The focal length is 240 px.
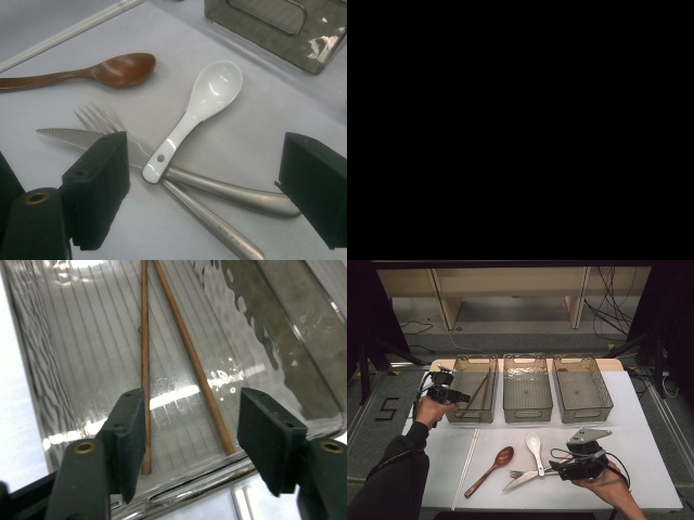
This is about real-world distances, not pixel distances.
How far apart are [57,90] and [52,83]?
12 millimetres

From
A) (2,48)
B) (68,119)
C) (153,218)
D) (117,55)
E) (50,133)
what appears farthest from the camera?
(2,48)

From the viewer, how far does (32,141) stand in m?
0.230

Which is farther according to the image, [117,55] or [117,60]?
[117,55]

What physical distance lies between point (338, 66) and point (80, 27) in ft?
0.985

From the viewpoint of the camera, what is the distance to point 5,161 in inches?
9.61

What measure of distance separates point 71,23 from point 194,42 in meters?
0.164

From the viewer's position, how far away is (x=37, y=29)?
305mm

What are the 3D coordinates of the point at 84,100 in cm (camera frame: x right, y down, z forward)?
(-9.2, -3.1, 24.7)

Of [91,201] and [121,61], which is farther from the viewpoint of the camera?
[121,61]

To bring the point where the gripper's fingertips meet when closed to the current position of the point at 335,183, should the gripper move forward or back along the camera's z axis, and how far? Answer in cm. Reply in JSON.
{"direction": "back", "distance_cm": 4.4}

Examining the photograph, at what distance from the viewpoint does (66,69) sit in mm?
269

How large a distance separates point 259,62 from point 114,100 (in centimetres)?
15.7

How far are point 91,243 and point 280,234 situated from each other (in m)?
0.151

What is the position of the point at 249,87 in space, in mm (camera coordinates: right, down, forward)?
(77, -43, 234)

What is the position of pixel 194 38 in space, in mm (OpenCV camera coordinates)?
(25, -106, 272)

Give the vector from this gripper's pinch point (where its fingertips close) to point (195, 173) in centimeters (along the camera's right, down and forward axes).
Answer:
(0.5, 2.9, 7.7)

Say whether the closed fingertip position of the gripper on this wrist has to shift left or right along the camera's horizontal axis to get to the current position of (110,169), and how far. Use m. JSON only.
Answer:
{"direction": "left", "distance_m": 0.035}

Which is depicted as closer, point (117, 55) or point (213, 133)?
point (213, 133)

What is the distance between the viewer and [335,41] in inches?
7.62

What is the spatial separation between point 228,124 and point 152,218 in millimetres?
105

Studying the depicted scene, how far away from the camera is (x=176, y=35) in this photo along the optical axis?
27.7 cm

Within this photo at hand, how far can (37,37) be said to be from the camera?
0.980 feet

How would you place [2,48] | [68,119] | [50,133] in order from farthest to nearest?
[2,48], [68,119], [50,133]

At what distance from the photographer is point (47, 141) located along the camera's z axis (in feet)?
0.748

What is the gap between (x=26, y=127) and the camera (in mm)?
238

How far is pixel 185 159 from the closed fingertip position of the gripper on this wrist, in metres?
0.096
